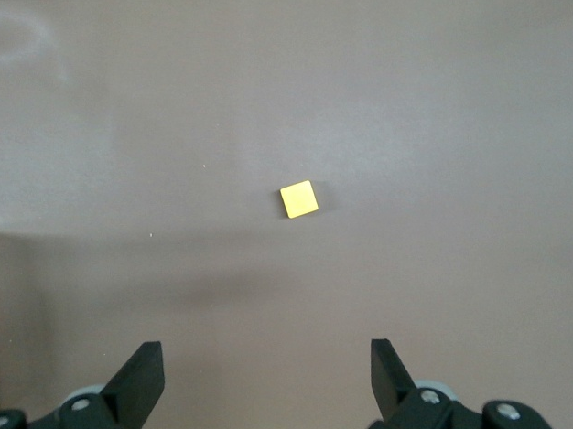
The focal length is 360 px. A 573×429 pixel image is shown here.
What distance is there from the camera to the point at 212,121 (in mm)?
608

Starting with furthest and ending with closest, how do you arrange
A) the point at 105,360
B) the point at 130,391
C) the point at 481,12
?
1. the point at 105,360
2. the point at 481,12
3. the point at 130,391

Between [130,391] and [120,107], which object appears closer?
[130,391]

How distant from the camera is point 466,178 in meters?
0.610

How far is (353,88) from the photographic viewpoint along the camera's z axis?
0.600 m

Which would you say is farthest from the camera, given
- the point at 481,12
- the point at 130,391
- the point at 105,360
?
the point at 105,360

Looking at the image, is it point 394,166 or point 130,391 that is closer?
point 130,391

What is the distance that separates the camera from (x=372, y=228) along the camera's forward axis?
2.036 ft

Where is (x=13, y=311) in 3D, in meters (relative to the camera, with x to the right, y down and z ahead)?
(-0.497, 0.177, 0.643)

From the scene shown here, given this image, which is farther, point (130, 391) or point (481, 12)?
point (481, 12)

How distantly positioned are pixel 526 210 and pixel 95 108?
771 mm

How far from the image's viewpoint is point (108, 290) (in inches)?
25.06

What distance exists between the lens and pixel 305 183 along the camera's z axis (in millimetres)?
582

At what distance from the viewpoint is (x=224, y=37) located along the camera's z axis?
59.5cm

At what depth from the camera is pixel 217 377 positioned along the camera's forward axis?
64.9 centimetres

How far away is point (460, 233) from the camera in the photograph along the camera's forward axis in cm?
61.9

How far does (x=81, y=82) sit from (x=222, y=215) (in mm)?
329

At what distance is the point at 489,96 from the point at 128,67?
616 millimetres

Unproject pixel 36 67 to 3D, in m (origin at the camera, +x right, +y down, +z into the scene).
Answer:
(-0.426, -0.251, 0.604)

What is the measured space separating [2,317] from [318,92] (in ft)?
2.283

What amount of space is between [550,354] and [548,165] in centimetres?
34.5

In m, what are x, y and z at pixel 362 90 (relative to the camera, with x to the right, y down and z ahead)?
(0.130, -0.211, 0.600)

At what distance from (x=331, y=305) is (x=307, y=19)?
1.623ft
